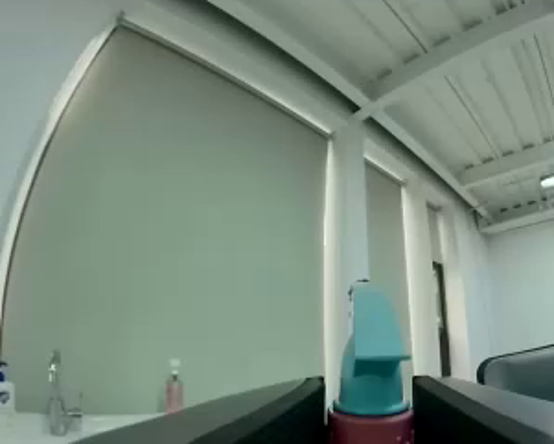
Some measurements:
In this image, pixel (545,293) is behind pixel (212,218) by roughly 1.02 metres.
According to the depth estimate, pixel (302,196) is 1.83 metres from the camera.
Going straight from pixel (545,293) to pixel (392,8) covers 3.86 metres.
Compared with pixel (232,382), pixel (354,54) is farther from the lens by 0.53 metres.
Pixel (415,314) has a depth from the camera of 2.13 metres.
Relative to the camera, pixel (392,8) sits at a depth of 1.40 metres.
